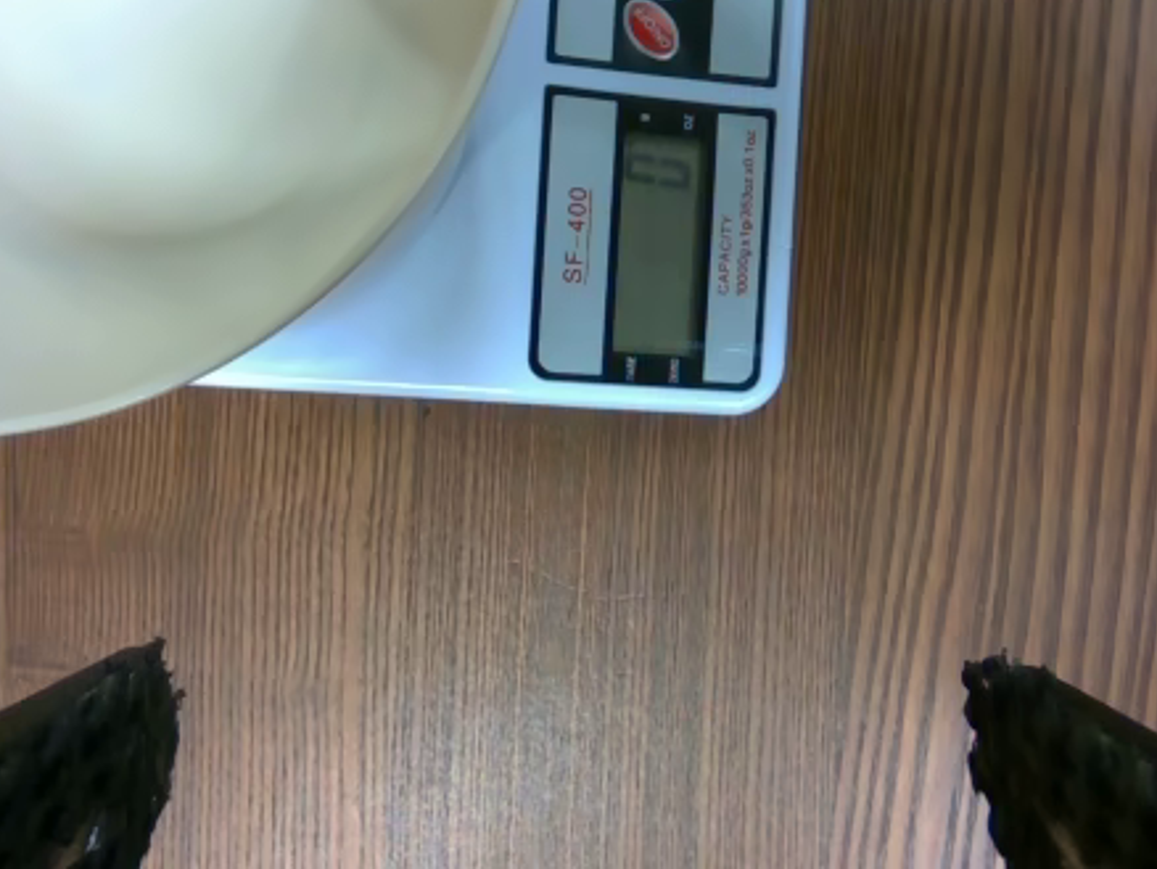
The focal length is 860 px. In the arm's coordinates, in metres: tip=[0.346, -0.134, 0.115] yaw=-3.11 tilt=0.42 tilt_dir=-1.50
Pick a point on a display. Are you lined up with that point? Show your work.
Display: pixel (659, 225)
Spot straight below the gripper: (598, 510)
Offset right in the image ≈ 0.013 m
Offset up in the image ≈ 0.072 m
Image right, in the arm's axes = (cos(yaw), sin(yaw)) = (cos(-3.11), sin(-3.11)) = (-1.000, -0.032)
Image up, in the arm's axes = (-sin(yaw), cos(yaw)) = (0.032, -1.000)
Move = offset right × image right + offset up × image up = 0.013 × (-1.000, -0.032) + 0.072 × (0.032, -1.000) = (-0.011, -0.072) m
Goal = tip + move = (0.346, -0.134) + (-0.011, -0.072) = (0.335, -0.206) m
Length of the move = √((-0.011)² + (-0.072)²) = 0.073 m
Lined up (within 0.02 m)? 0.073 ≥ 0.02, so no
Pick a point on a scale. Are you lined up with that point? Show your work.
Scale: pixel (571, 283)
Spot straight below the gripper: (598, 510)
Offset right in the image ≈ -0.007 m
Offset up in the image ≈ 0.057 m
Image right, in the arm's axes = (cos(yaw), sin(yaw)) = (cos(-3.11), sin(-3.11)) = (-1.000, -0.032)
Image up, in the arm's axes = (-sin(yaw), cos(yaw)) = (0.032, -1.000)
Move = offset right × image right + offset up × image up = -0.007 × (-1.000, -0.032) + 0.057 × (0.032, -1.000) = (0.009, -0.057) m
Goal = tip + move = (0.346, -0.134) + (0.009, -0.057) = (0.355, -0.191) m
Length of the move = √(0.009² + (-0.057)²) = 0.058 m
Lined up (within 0.02 m)? 0.058 ≥ 0.02, so no
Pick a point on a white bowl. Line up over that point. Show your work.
White bowl: pixel (106, 120)
Spot straight below the gripper: (598, 510)
Offset right in the image ≈ -0.104 m
Offset up in the image ≈ 0.088 m
Image right, in the arm's axes = (cos(yaw), sin(yaw)) = (cos(-3.11), sin(-3.11)) = (-1.000, -0.032)
Image up, in the arm's axes = (-sin(yaw), cos(yaw)) = (0.032, -1.000)
Move = offset right × image right + offset up × image up = -0.104 × (-1.000, -0.032) + 0.088 × (0.032, -1.000) = (0.107, -0.085) m
Goal = tip + move = (0.346, -0.134) + (0.107, -0.085) = (0.453, -0.219) m
Length of the move = √(0.107² + (-0.085)²) = 0.137 m
Lined up before the move (within 0.02 m)? 0.137 ≥ 0.02, so no
